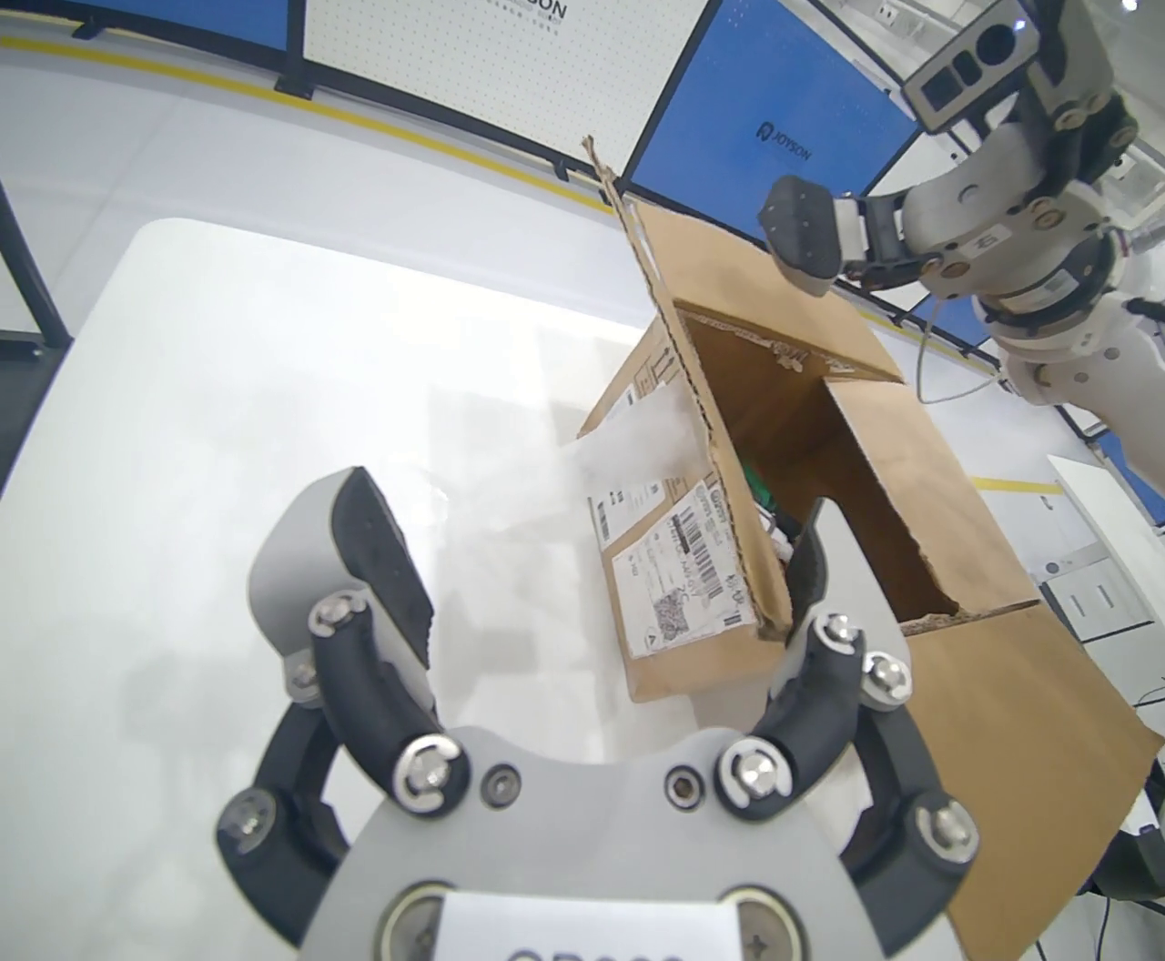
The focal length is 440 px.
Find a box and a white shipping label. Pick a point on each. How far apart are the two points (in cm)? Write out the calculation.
Box: at (790, 381), depth ~ 39.8 cm
White shipping label: at (681, 589), depth ~ 25.2 cm
Gap across the image ~ 20.2 cm
Depth gap = 39.8 - 25.2 = 14.6 cm
Total distance = sqrt(gap across the image**2 + depth gap**2) = sqrt(20.2**2 + 14.6**2) = 24.9 cm
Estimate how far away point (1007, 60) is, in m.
0.176
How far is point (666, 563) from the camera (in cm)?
26.3
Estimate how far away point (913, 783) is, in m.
0.068
